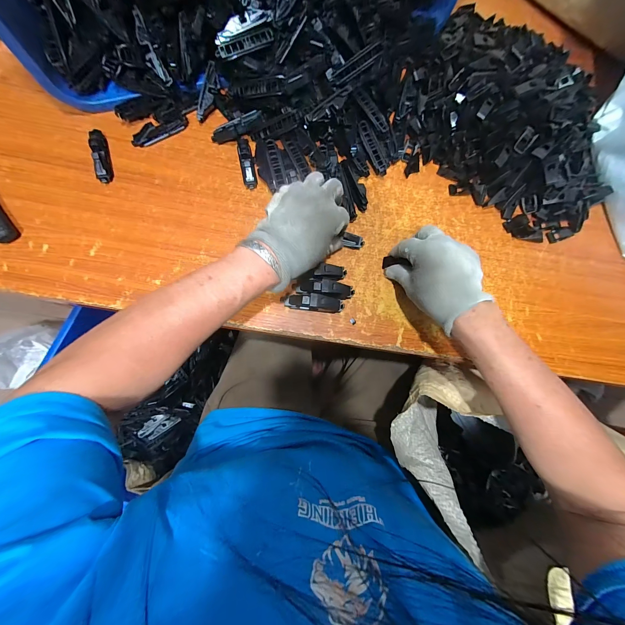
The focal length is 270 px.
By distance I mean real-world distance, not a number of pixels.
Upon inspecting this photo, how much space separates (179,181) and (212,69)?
6.46 inches

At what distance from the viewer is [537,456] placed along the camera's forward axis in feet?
0.894

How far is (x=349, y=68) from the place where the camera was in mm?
380

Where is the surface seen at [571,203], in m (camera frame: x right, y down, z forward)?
(0.388, -0.163, 0.405)

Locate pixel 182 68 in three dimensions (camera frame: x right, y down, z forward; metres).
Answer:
(-0.180, -0.340, 0.377)

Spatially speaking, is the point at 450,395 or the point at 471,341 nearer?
the point at 471,341

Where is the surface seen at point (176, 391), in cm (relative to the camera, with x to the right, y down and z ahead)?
(-33.6, 19.6, 67.0)

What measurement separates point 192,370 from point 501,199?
725 millimetres

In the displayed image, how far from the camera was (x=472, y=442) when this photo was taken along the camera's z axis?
1.967 feet

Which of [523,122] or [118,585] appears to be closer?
[118,585]

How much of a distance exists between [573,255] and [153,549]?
610mm

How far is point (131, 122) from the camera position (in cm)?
39.0

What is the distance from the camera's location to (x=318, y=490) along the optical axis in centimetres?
27.8

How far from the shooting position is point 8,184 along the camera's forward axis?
14.03 inches

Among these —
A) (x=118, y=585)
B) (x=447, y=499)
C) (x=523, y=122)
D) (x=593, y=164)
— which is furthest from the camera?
(x=593, y=164)

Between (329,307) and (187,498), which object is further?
(329,307)

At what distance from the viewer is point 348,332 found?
36.3 cm

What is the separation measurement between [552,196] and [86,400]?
0.605 meters

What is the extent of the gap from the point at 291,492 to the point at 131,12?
588 millimetres

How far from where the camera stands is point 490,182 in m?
0.406

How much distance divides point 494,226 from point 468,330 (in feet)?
0.747

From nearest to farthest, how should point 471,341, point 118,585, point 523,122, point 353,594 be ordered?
point 118,585
point 353,594
point 471,341
point 523,122

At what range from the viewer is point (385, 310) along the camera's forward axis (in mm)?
374
